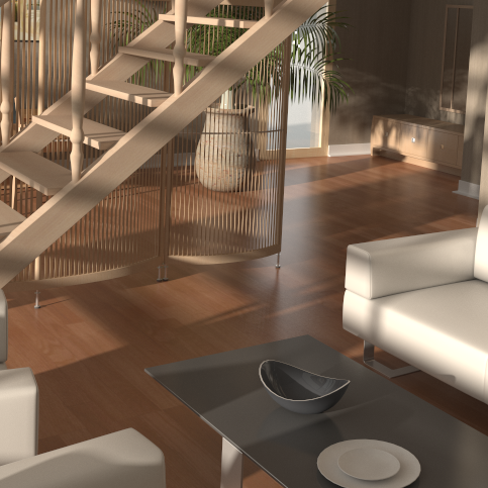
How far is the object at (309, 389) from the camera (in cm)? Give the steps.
Opposite edges: (259, 369), (344, 392)
Physical span ≈ 28.8 cm
Span in pixels = √((344 − 259)² + (392 − 369)²) = 88 px
Focal length ≈ 900 px
Depth = focal length × physical span ÷ span in pixels = 900 × 28.8 ÷ 88 = 294.5 cm
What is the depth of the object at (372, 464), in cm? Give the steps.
Opposite edges: (338, 463), (400, 463)
Physical span ≈ 17.7 cm
Span in pixels = 400 − 338 = 62 px
Depth = focal length × physical span ÷ span in pixels = 900 × 17.7 ÷ 62 = 256.9 cm
